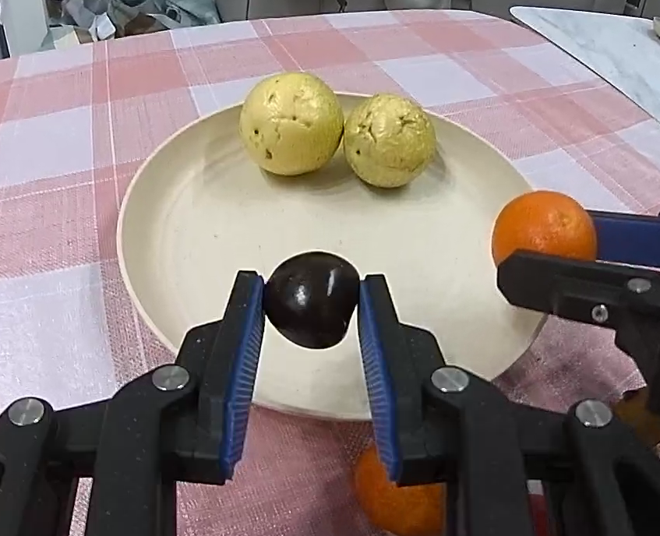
For my depth test, please say which of point (58, 12) and point (373, 490) is the farther object.
point (58, 12)

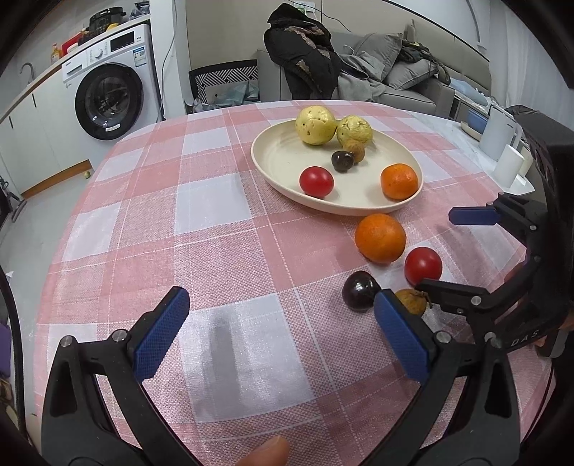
For my depth test, please say which of point (447, 340) and point (112, 241) is the farther object.
point (112, 241)

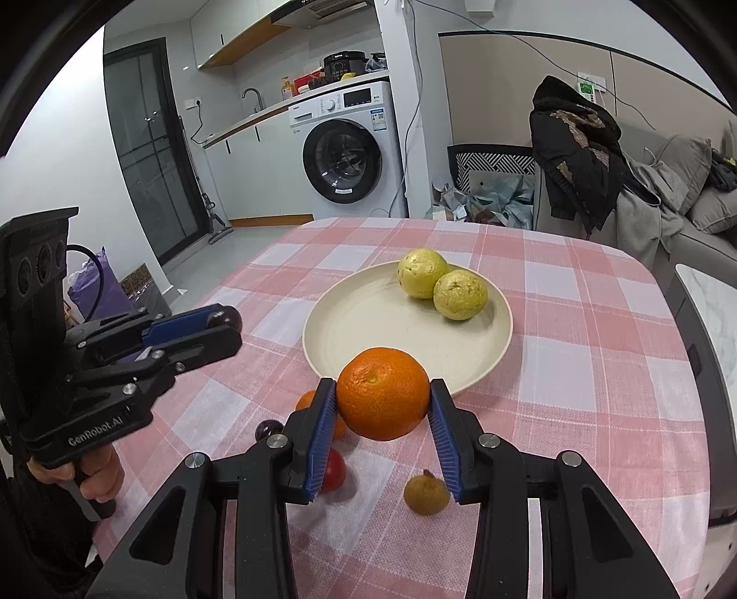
For my depth test, please say which of point (286, 397) and point (611, 211) is the farther object.
point (611, 211)

